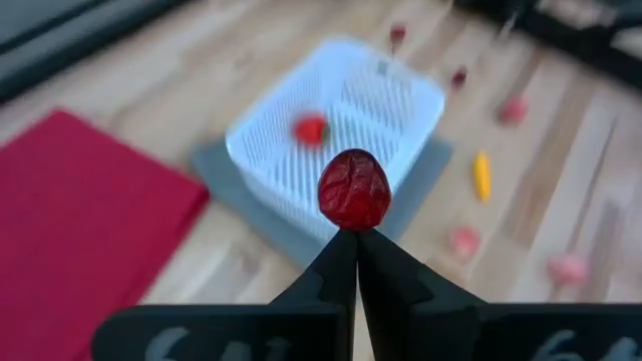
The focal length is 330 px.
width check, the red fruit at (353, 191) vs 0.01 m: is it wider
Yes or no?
yes
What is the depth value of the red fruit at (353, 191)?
0.094 m
